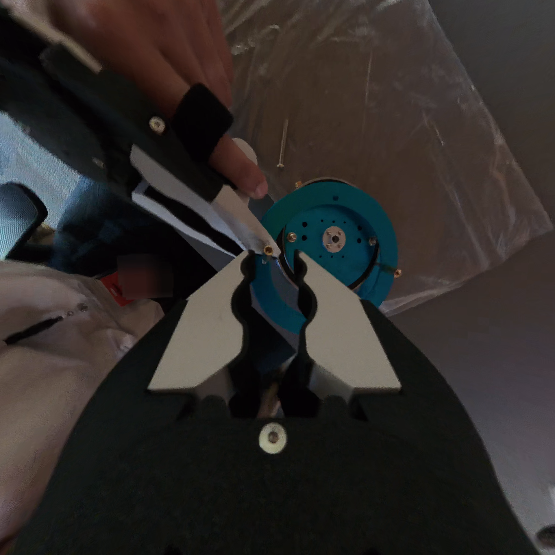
**Question:** Quick check: how far is the brass standoff near (268, 249) from the blue disc near (330, 210)? Round it.
**Answer:** 6cm.

**Question:** Do you think the surface at (305, 120) or the surface at (182, 225) is closer to the camera?
A) the surface at (305, 120) B) the surface at (182, 225)
**Answer:** B) the surface at (182, 225)

**Question:** From this vantage point, how far off is the blue disc near (330, 210)?
A) 41cm B) 27cm C) 18cm
**Answer:** C) 18cm

